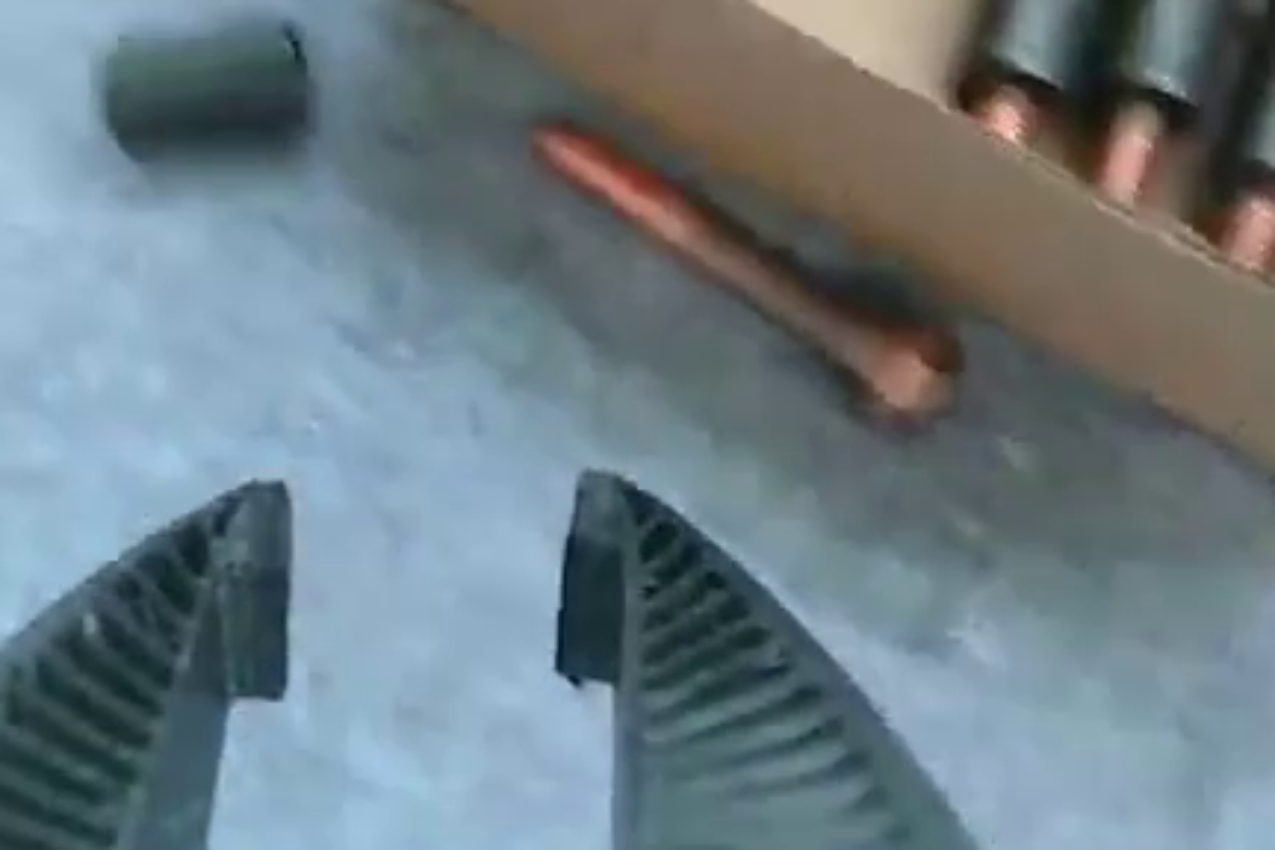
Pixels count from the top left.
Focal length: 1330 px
### Quick one: is the short dark sleeve under 0.01 metres wide? Return a boolean.
False

### Give me a length estimate for the short dark sleeve. Give it in m. Digits only.
0.038

### From the short dark sleeve at pixel (x=208, y=87), how far is the copper-coloured bolt at pixel (x=745, y=275)? Give it in m. Digits only.
0.098

